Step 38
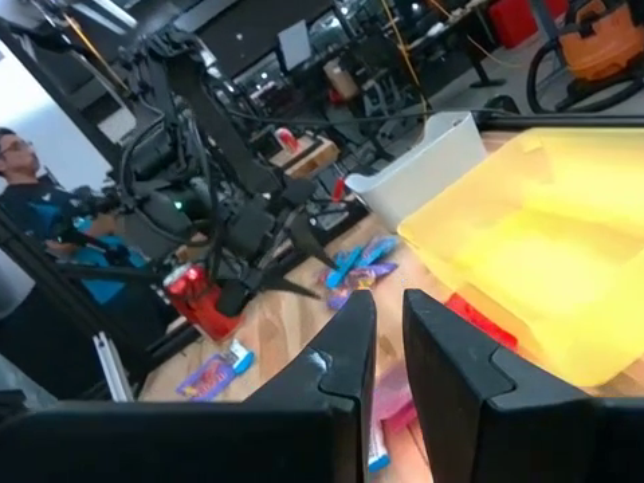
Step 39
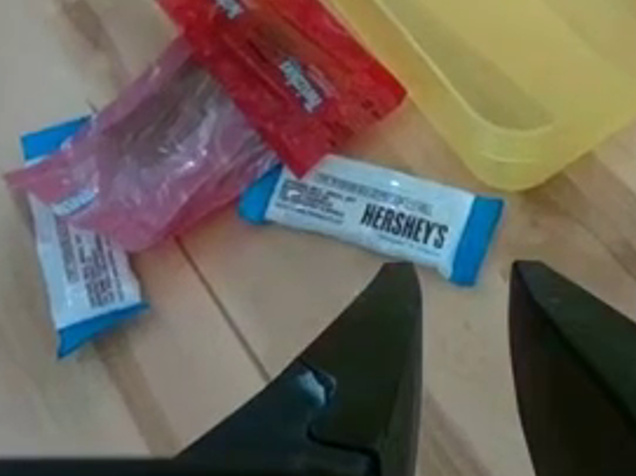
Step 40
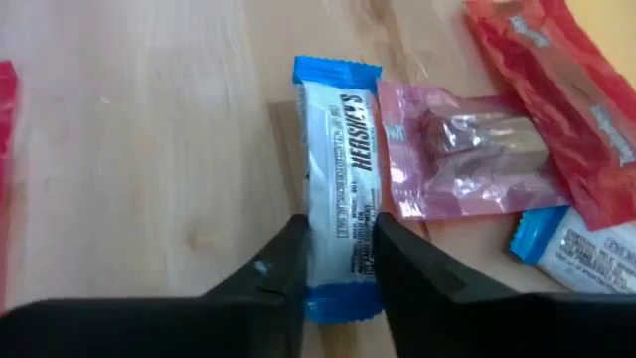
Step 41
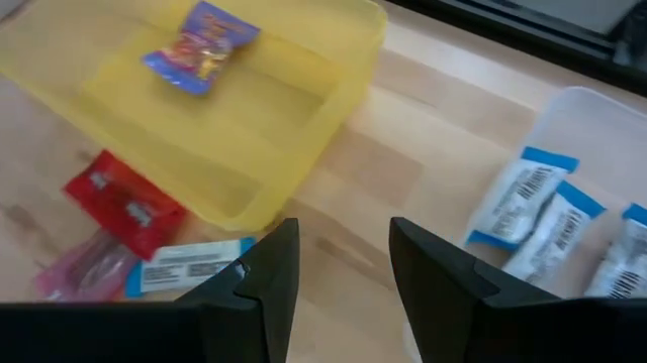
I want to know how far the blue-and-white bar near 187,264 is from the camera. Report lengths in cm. 22.7 centimetres
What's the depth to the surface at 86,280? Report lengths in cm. 23.0 centimetres
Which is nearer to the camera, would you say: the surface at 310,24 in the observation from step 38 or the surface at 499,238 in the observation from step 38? The surface at 499,238 in the observation from step 38
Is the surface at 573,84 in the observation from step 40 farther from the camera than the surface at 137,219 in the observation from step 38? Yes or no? No
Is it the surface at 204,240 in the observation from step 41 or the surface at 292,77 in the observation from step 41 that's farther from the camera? The surface at 292,77 in the observation from step 41
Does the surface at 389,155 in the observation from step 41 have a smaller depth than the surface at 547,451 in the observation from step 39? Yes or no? No
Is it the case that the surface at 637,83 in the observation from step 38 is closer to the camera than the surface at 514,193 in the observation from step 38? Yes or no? No
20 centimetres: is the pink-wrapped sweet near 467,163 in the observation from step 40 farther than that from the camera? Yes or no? No
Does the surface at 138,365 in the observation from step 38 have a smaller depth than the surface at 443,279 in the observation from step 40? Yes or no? No
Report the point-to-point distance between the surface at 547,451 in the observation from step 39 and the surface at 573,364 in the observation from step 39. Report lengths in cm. 1.7 centimetres
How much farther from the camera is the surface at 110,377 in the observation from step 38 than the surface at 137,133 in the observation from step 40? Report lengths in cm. 59.7 centimetres
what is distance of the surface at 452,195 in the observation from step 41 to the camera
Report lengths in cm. 24.2 centimetres
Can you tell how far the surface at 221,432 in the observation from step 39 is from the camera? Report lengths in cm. 6.6 centimetres
